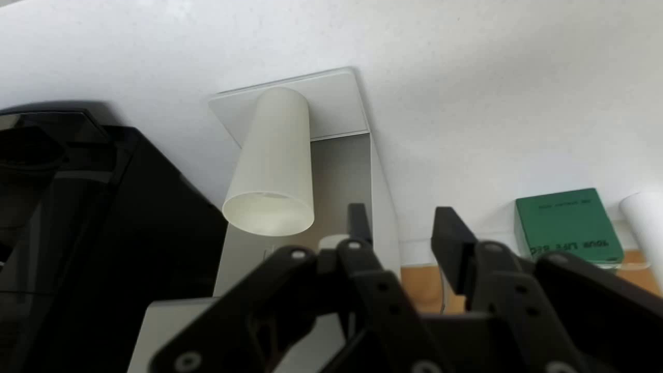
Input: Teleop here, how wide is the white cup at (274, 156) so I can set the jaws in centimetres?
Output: 7.4 cm
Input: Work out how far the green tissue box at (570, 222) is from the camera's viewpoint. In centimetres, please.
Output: 57.0 cm
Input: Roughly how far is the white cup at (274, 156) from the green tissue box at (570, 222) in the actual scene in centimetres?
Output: 46.8 cm
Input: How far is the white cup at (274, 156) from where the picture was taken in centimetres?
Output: 36.3 cm
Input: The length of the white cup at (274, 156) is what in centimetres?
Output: 16.3 cm
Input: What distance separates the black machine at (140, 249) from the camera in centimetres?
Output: 49.5 cm
